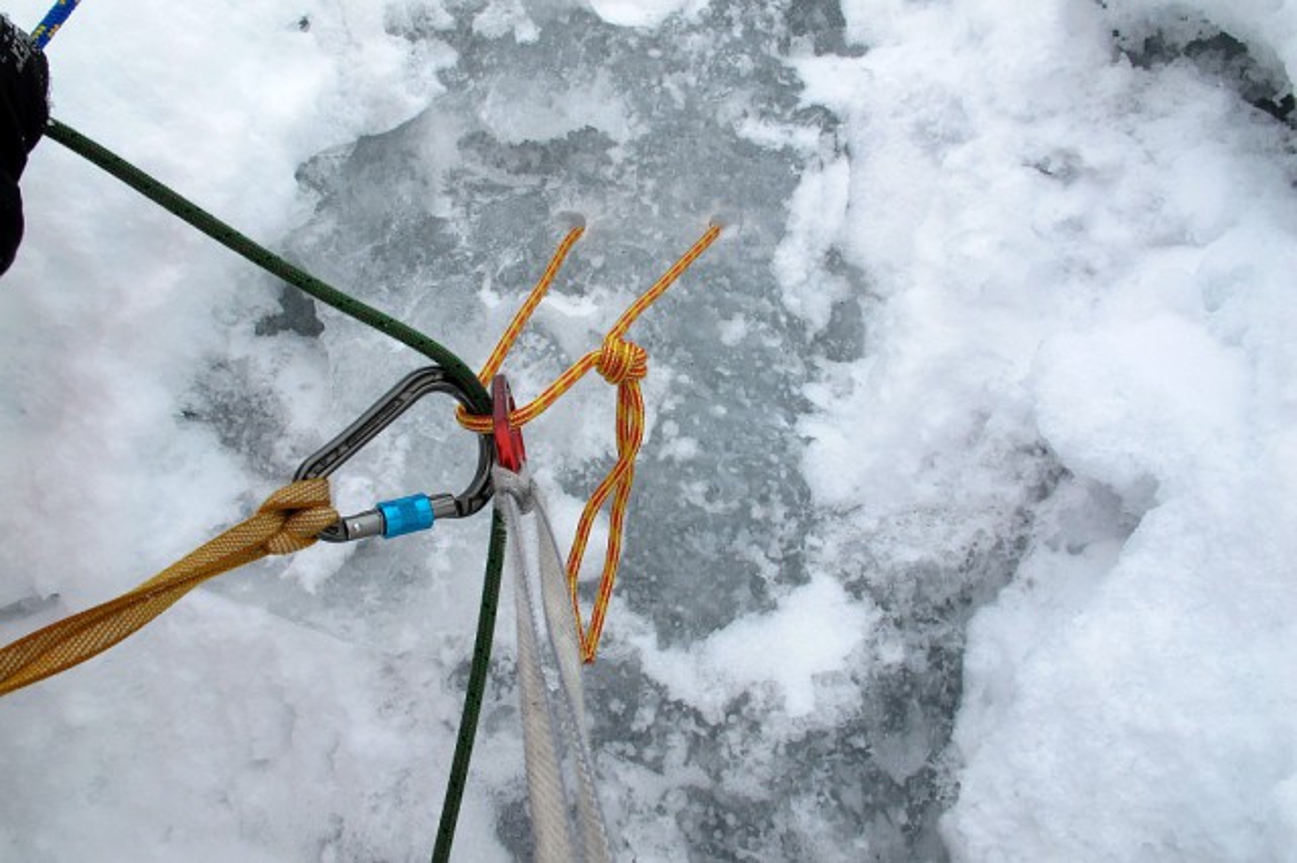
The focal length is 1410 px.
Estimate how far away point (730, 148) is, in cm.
103.7
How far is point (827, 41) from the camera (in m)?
1.070
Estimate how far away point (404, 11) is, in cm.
105.7
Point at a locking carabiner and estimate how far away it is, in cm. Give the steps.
Pixel: (412, 503)
Edges: (335, 541), (463, 389)
Apparent size = sqrt((463 - 335)^2 + (541 - 389)^2) = 199 px
Physical size: about 10.3 cm
Distance from the camera = focal length * physical size / apparent size = 1410 * 10.3 / 199 = 73.0 cm
